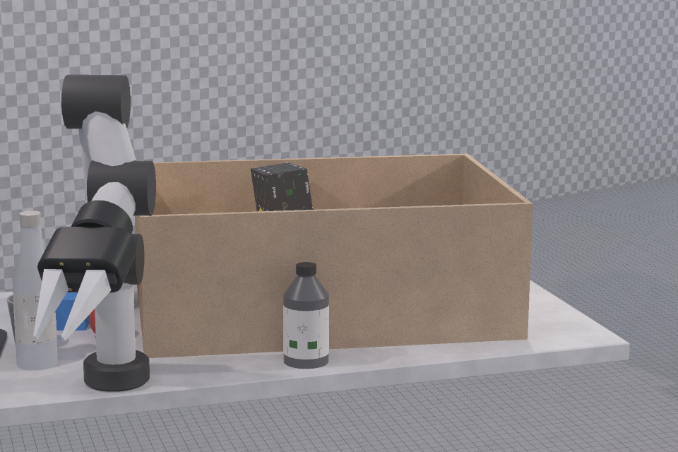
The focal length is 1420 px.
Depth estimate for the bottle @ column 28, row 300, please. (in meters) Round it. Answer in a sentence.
From the lens, the bottle @ column 28, row 300 is about 2.1 metres away.
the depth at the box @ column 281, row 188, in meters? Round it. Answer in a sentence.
From the look of it, the box @ column 281, row 188 is 2.3 metres from the camera.
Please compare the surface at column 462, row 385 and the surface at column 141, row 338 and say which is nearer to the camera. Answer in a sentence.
Of the surface at column 141, row 338 and the surface at column 462, row 385, the one nearer the lens is the surface at column 141, row 338.
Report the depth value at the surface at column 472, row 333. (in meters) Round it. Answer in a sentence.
The depth of the surface at column 472, row 333 is 2.2 metres.
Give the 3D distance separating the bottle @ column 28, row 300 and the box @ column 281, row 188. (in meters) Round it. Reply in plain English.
Straight-line distance, the bottle @ column 28, row 300 to the box @ column 281, row 188: 0.4 metres.
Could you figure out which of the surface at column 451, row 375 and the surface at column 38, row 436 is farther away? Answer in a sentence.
Of the surface at column 451, row 375 and the surface at column 38, row 436, the one farther from the camera is the surface at column 38, row 436.
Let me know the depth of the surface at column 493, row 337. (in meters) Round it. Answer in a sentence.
Measured from the camera, the surface at column 493, row 337 is 2.2 metres away.
